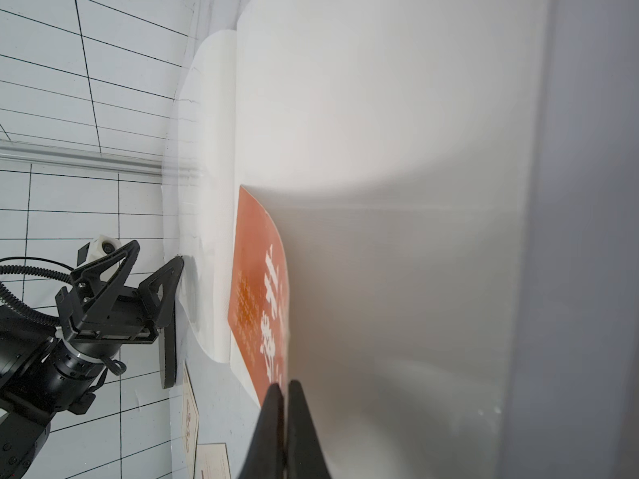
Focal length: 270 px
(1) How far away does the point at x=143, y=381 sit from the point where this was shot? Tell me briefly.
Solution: 56.7 cm, roughly.
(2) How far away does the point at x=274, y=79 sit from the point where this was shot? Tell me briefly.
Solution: 13.9 cm, roughly.
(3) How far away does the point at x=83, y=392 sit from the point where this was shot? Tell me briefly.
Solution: 28.4 cm, roughly.
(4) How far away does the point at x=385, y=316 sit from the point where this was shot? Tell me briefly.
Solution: 9.0 cm, roughly.
